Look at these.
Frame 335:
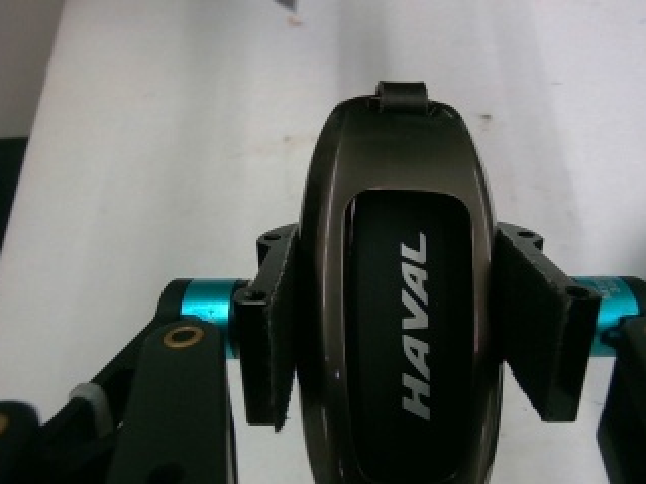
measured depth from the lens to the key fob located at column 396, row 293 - 0.09 meters
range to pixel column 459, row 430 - 0.08 meters
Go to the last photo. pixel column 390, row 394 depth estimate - 0.09 meters
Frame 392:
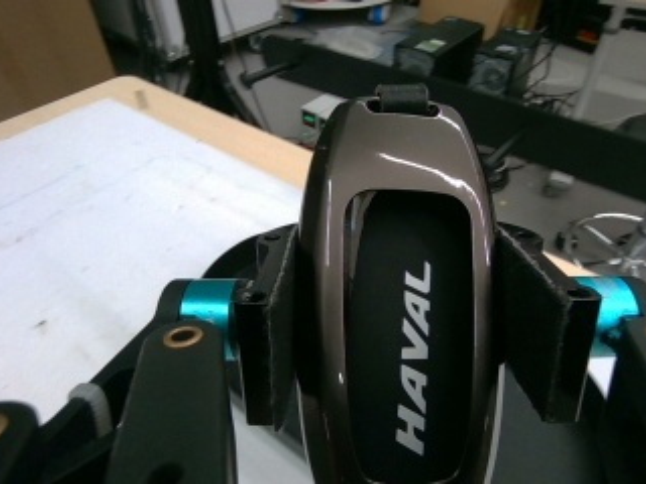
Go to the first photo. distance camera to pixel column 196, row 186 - 0.24 meters
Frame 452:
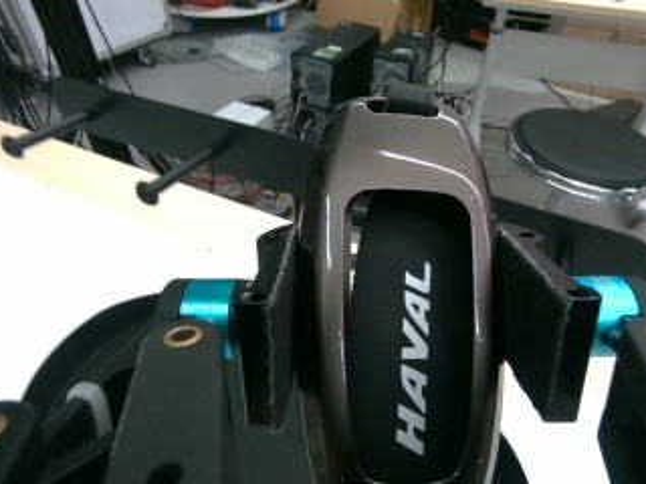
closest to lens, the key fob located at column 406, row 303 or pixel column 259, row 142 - the key fob located at column 406, row 303
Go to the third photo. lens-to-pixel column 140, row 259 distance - 0.39 meters
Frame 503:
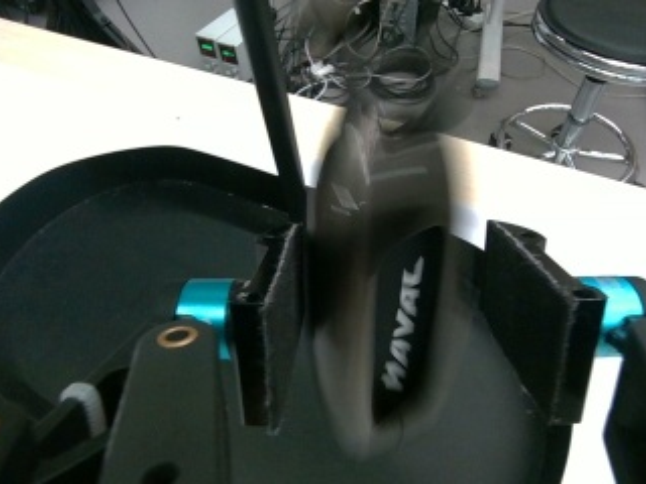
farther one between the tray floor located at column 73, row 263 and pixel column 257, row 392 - the tray floor located at column 73, row 263
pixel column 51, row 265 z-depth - 0.25 meters
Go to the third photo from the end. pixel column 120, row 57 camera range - 2.06 meters
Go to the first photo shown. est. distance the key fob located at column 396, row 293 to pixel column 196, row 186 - 0.18 meters
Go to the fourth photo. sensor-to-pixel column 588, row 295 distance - 0.07 meters
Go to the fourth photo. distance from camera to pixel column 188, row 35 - 1.58 meters
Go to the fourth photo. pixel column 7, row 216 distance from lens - 0.25 meters
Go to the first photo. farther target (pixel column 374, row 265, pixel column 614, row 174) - pixel column 614, row 174
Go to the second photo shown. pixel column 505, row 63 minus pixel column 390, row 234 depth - 1.40 meters
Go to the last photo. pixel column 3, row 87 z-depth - 0.37 meters
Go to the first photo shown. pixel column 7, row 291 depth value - 0.21 meters
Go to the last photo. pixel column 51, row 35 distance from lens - 0.46 meters
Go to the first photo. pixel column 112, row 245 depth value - 0.22 meters
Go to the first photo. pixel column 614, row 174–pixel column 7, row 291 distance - 0.33 meters
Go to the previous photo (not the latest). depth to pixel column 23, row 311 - 0.35 meters
